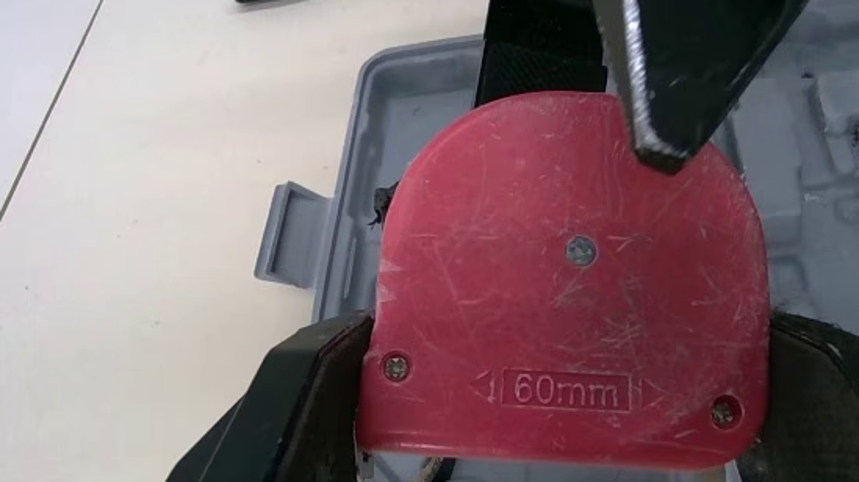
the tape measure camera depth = 87 millimeters
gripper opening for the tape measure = 55 millimeters
